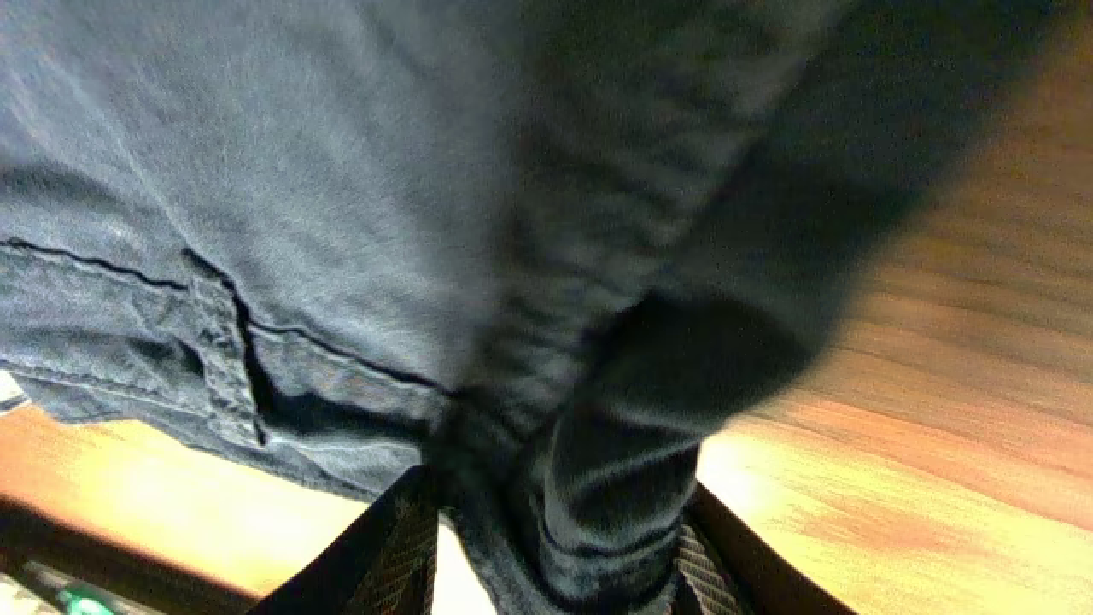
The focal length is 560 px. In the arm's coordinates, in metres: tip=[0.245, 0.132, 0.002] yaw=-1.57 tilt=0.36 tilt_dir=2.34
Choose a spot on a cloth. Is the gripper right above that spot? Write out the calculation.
Cloth: pixel (461, 233)
Where the gripper would land: (540, 508)
Gap right in the picture ≈ -0.016 m
Gap up in the picture ≈ 0.044 m
Picture right, in the arm's axes = (cos(yaw), sin(yaw)) = (cos(-1.57), sin(-1.57)) = (0.001, -1.000)
Picture up, in the arm's axes = (-sin(yaw), cos(yaw)) = (1.000, 0.001)
Move = gap right × picture right + gap up × picture up = -0.016 × (0.001, -1.000) + 0.044 × (1.000, 0.001) = (0.044, 0.016) m
New position = tip + move = (0.245, 0.132) + (0.044, 0.016) = (0.289, 0.148) m
Distance to move = √(0.044² + 0.016²) = 0.047 m
Lined up (within 0.02 m)? 0.047 ≥ 0.02, so no
